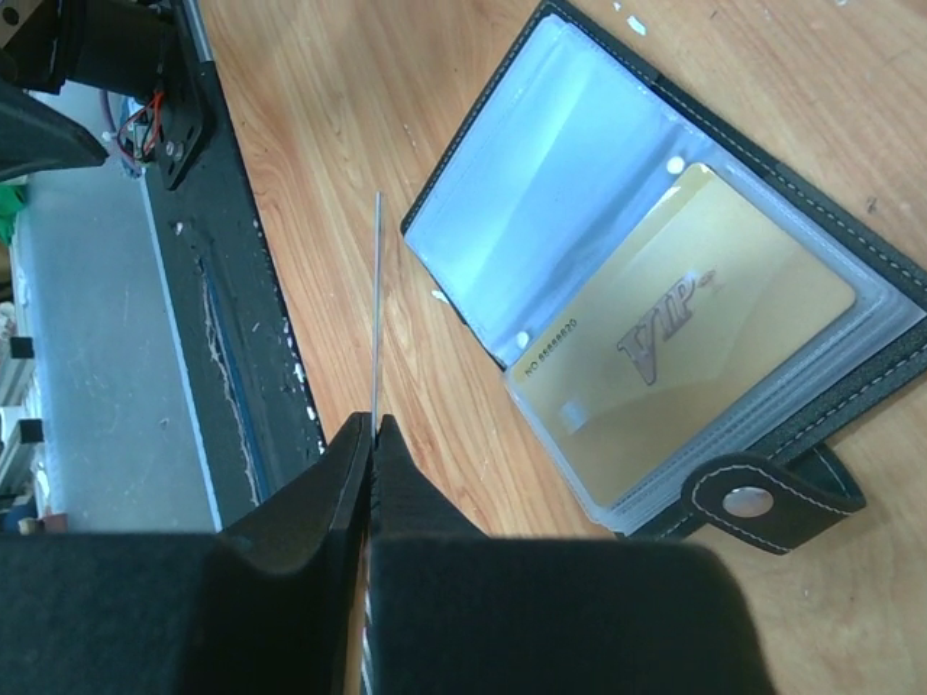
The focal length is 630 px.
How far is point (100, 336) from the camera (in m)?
0.565
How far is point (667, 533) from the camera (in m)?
0.174
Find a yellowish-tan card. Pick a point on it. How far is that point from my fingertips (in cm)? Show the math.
Where the fingertips would meet: pixel (373, 426), depth ≈ 14.9 cm
Yellowish-tan card: pixel (709, 297), depth ≈ 15.9 cm
Forward = object depth - fingertip depth = 15.9 - 14.9 = 1.0 cm
Right of the fingertips ≈ 8.5 cm
Down from the fingertips ≈ -3.1 cm
Distance = sqrt(forward^2 + right^2 + down^2) = sqrt(1.0^2 + 8.5^2 + (-3.1)^2) = 9.1 cm
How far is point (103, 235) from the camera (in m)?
0.560
